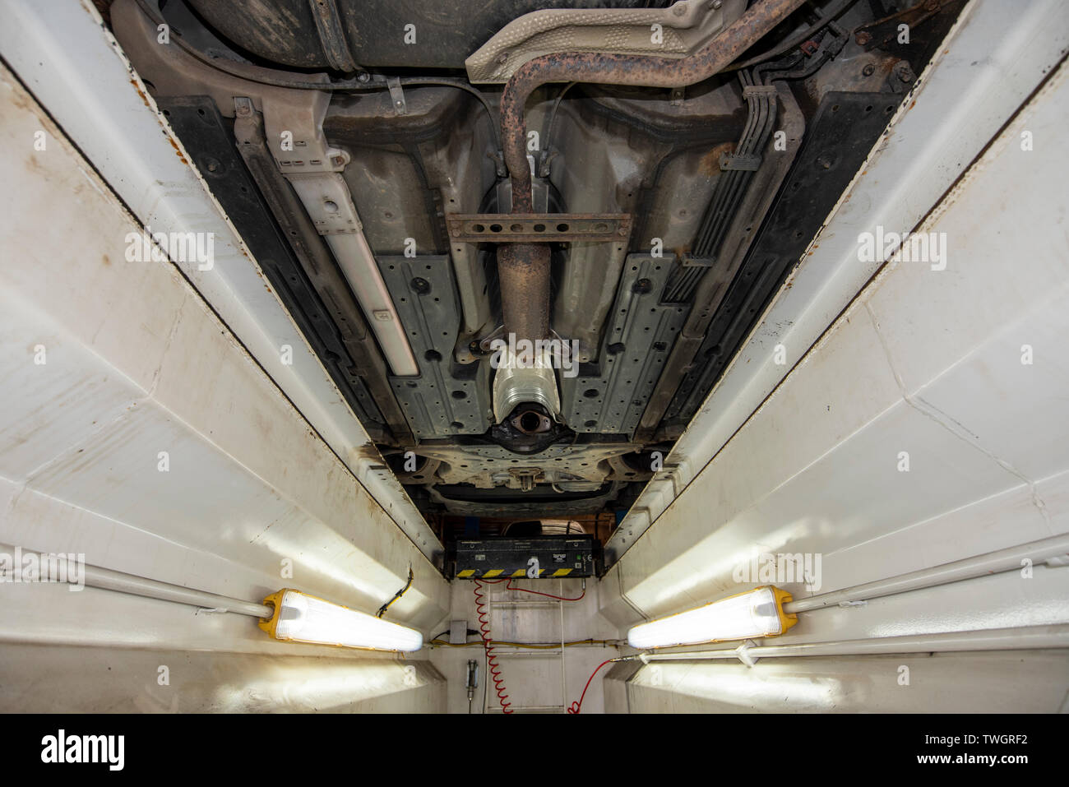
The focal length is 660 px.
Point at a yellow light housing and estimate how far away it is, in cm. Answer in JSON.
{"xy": [719, 622], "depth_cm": 183.6}
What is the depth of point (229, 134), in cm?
124.0
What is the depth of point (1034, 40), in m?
1.01
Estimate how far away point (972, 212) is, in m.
1.04
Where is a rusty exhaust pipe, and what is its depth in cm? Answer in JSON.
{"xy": [525, 288], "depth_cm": 145.5}
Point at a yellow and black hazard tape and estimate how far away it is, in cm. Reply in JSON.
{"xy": [512, 576], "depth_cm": 322.8}
